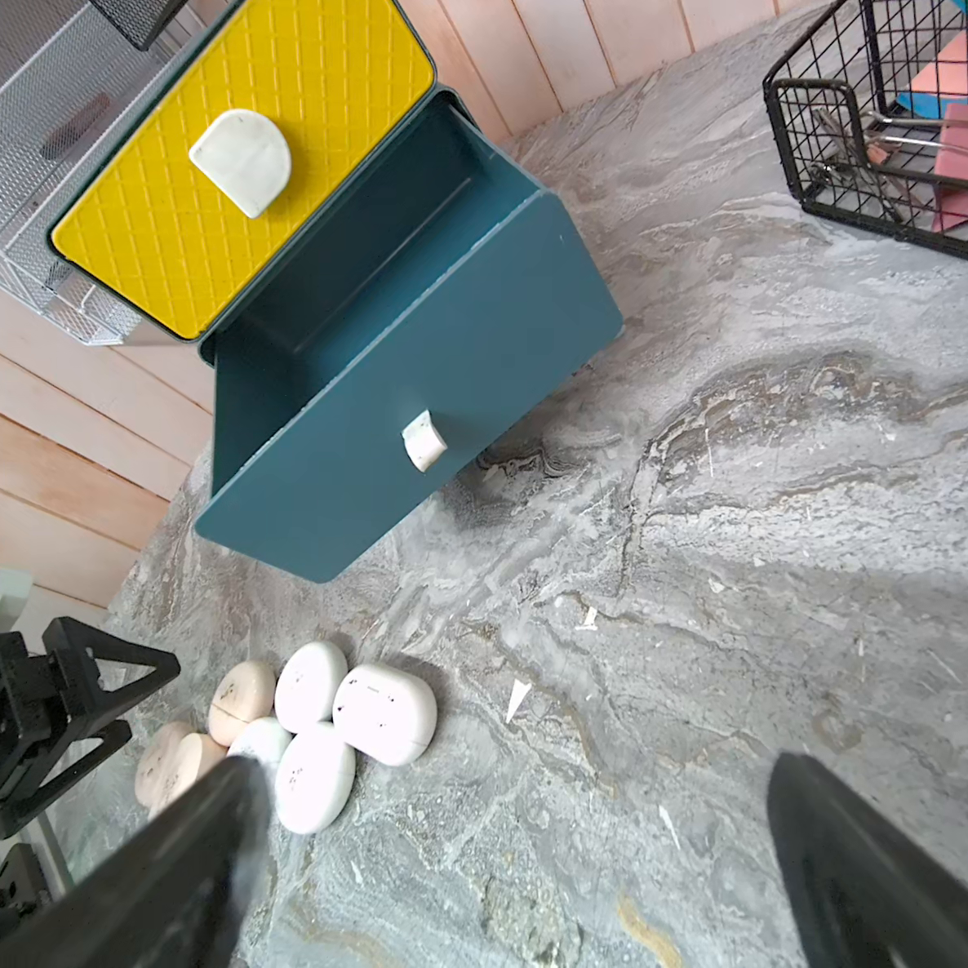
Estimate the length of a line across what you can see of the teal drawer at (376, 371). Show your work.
True span ≈ 18.0 cm
Edge pixels: (215, 541), (547, 192)
Span in the image = √((547 − 215)² + (541 − 192)²) = 482 px
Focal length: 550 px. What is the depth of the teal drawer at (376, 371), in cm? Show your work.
Depth = focal length × true span / span in the image = 550 × 18.0 / 482 = 20.5 cm
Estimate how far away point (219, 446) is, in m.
0.26
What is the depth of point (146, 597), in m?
0.57
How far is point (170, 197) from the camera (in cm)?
25.5
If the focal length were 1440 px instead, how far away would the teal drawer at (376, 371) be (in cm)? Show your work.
Depth = focal length × true span / span in the image = 1440 × 18.0 / 482 = 53.8 cm
